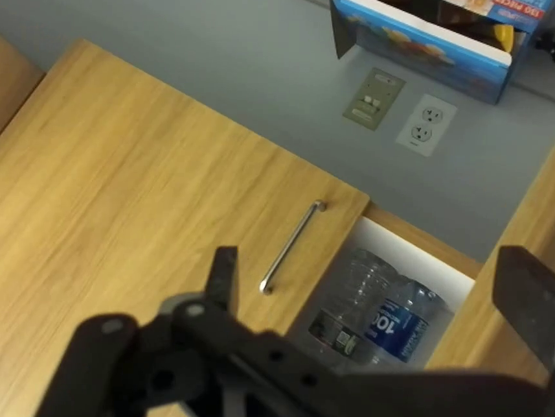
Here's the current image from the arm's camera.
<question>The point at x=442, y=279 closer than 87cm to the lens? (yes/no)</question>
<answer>Yes.</answer>
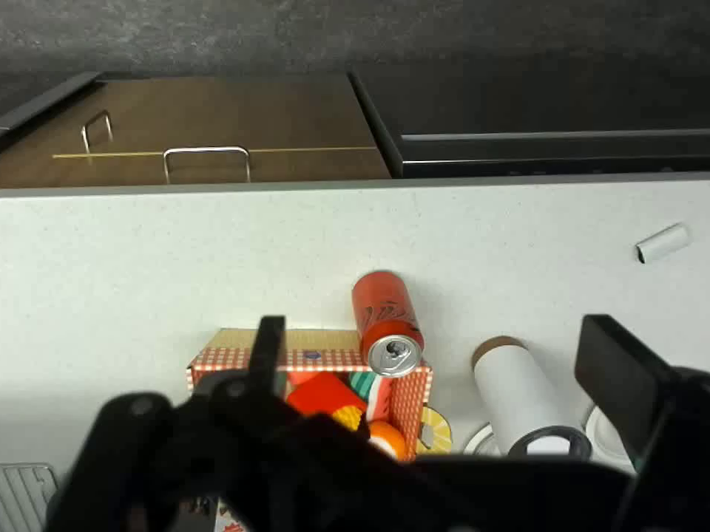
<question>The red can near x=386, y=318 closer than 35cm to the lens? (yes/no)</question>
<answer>No.</answer>
